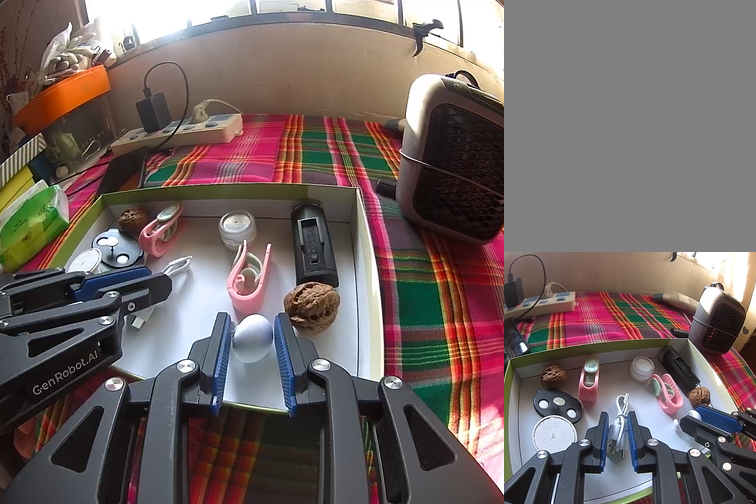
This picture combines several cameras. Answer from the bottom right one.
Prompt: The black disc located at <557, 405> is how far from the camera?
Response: around 11.0 cm

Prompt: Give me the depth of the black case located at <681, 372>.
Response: around 16.1 cm

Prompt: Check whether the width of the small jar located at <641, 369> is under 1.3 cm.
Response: no

